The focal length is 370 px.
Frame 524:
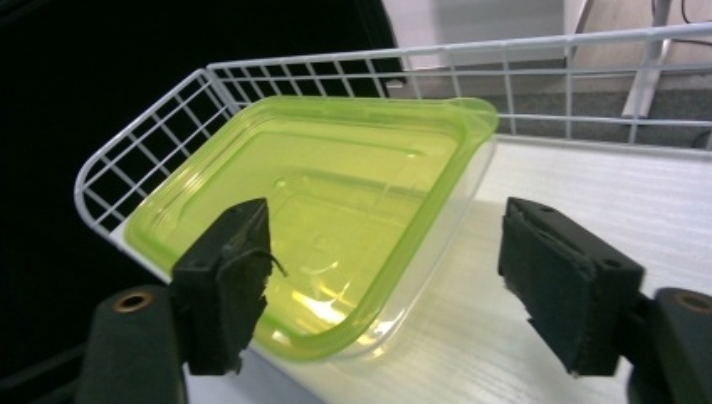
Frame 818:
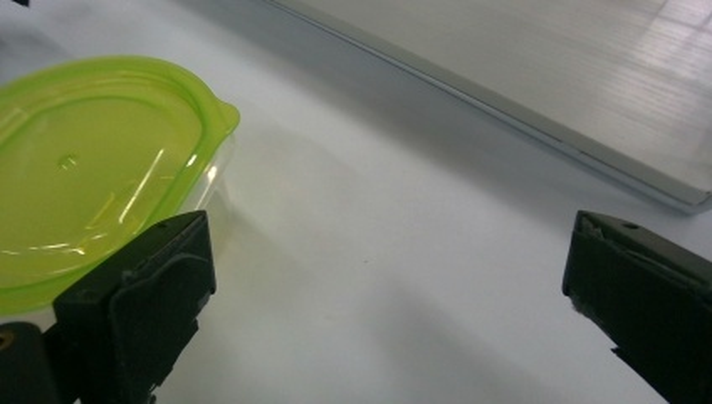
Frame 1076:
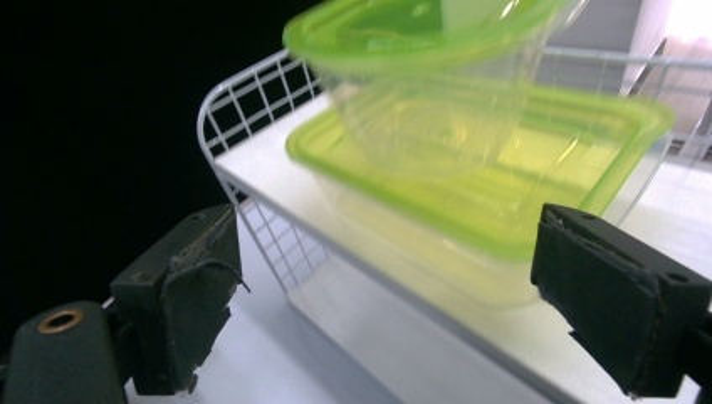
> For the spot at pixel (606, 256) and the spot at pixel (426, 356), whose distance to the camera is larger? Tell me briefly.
The spot at pixel (426, 356), by depth.
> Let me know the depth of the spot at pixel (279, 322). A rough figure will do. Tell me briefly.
16 inches or so.
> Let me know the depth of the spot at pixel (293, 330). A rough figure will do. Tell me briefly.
Approximately 16 inches.
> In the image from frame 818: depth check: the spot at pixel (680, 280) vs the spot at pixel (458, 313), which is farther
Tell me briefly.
The spot at pixel (458, 313), I'd say.
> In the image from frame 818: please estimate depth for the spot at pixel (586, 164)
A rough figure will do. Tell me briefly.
About 7 inches from the camera.
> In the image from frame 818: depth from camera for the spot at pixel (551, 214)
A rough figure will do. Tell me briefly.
About 7 inches from the camera.
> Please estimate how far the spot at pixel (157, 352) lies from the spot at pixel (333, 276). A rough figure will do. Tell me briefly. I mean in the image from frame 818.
About 4 inches.
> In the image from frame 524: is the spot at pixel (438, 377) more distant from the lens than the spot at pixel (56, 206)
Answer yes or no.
No.
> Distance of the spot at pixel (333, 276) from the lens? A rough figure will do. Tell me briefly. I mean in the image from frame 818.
About 6 inches from the camera.
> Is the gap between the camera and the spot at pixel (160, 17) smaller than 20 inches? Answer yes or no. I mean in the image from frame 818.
Yes.
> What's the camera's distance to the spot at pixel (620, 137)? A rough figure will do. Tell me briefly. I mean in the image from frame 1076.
6 inches, roughly.
